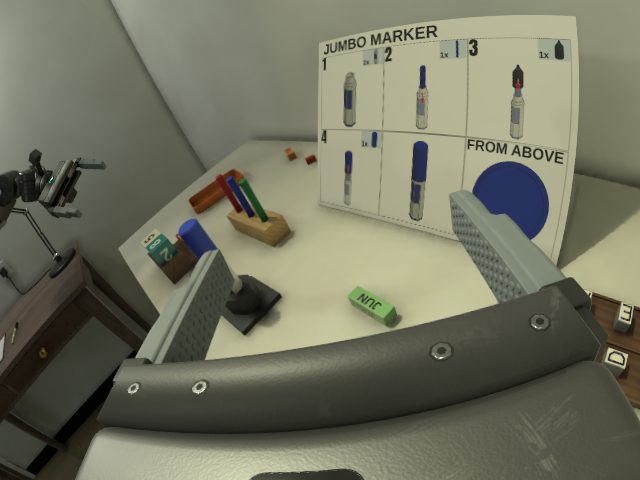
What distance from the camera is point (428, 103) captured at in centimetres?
40.3

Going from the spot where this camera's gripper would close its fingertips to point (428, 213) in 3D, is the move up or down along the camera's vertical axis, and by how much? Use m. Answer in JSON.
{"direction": "up", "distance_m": 0.037}

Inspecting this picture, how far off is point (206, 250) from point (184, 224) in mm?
43

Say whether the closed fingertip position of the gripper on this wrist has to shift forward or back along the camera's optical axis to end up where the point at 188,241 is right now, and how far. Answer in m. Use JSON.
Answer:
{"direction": "forward", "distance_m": 0.228}

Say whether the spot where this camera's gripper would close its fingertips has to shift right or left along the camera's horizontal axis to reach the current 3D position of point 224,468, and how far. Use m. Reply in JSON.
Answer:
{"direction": "left", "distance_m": 0.023}

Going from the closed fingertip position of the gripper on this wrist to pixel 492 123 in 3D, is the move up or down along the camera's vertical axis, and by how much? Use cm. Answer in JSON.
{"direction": "up", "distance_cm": 14.2}

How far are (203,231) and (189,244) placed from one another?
0.079 ft

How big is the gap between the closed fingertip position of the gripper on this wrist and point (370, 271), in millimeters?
303

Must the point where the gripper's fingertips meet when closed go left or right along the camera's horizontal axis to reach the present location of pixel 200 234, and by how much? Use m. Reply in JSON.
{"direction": "left", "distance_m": 0.154}

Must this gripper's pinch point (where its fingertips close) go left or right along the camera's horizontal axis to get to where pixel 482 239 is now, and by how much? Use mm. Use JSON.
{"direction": "right", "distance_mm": 51}

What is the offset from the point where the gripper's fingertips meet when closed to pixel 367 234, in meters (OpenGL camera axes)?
(0.067, 0.008, -0.352)

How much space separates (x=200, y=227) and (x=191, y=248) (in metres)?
0.03

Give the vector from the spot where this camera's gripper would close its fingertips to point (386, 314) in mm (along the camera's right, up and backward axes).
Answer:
(68, -85, -209)

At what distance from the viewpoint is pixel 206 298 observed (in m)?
0.13

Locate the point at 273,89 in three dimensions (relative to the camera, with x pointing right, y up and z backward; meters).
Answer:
(-0.128, 0.414, -0.835)

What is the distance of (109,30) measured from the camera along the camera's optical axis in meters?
1.09

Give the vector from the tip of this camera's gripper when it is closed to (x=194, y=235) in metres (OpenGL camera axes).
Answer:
(-0.159, 0.005, -0.227)

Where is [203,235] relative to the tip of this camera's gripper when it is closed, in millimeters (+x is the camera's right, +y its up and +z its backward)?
(-151, 5, -237)

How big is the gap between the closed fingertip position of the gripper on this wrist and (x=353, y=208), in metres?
0.40

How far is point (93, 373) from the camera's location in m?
1.42
